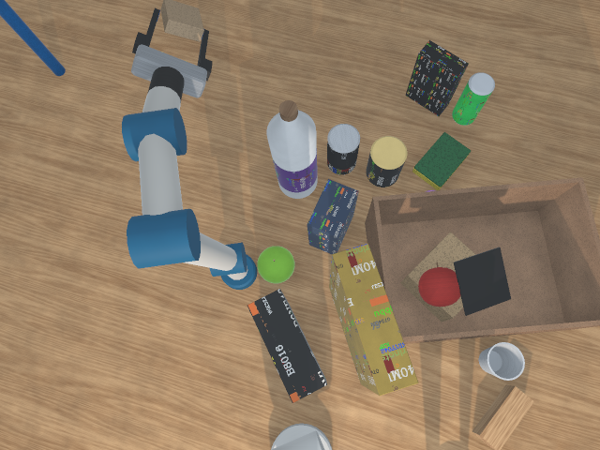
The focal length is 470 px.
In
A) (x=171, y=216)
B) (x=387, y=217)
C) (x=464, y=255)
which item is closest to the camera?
(x=171, y=216)

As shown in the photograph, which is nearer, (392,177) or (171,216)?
(171,216)

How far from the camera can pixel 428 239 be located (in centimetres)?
99.4

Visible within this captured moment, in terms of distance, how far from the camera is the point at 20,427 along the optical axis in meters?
0.928

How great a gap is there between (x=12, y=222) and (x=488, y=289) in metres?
1.016

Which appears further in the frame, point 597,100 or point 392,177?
point 597,100

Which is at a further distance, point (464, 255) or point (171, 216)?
point (464, 255)

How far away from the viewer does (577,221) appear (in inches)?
33.81

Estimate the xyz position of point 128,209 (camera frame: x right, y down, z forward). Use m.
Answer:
(-0.385, -0.035, 1.047)

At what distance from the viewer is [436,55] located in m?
0.941

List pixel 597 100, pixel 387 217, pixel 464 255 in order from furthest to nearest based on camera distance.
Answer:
pixel 597 100, pixel 387 217, pixel 464 255

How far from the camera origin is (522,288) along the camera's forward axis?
3.137 feet

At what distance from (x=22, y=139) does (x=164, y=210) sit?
2.726 ft

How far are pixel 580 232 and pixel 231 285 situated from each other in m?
0.671

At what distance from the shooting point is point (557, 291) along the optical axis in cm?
95.1

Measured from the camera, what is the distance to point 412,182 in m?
1.034

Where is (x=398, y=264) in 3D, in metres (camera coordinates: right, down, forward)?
(0.208, 0.084, 0.981)

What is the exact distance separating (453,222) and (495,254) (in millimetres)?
184

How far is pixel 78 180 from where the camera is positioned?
1073mm

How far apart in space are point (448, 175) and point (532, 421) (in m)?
0.510

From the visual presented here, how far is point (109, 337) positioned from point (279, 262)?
1.289 ft

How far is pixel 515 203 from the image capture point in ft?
3.077

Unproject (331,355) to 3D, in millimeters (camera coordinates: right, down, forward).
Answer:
(63, 264, 939)
